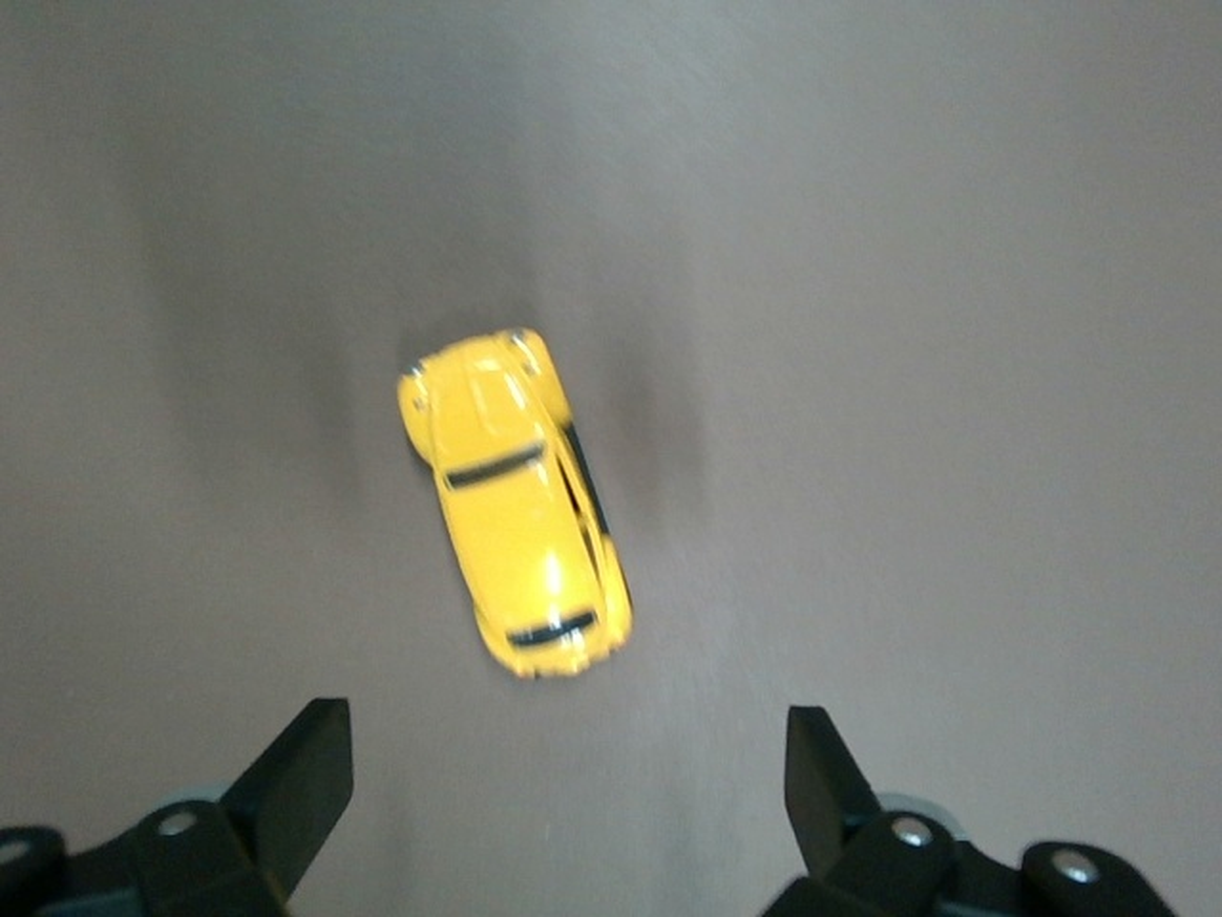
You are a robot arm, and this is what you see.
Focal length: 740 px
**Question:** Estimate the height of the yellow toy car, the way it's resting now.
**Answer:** 0.035 metres

